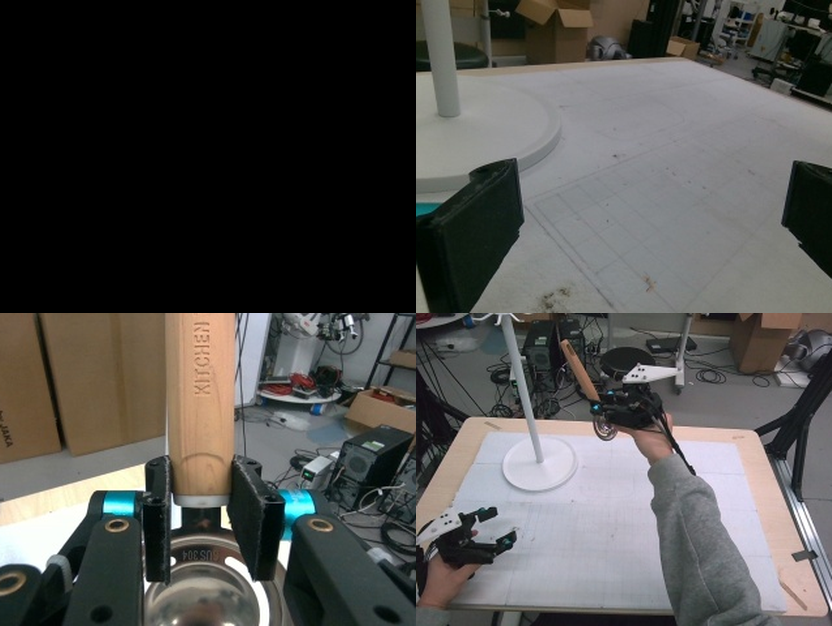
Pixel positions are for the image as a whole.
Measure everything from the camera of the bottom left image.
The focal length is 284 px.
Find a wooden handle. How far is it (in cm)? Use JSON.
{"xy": [199, 405], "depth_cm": 9.8}
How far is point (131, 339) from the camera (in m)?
1.70
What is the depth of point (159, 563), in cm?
7.7
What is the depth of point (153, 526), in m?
0.07
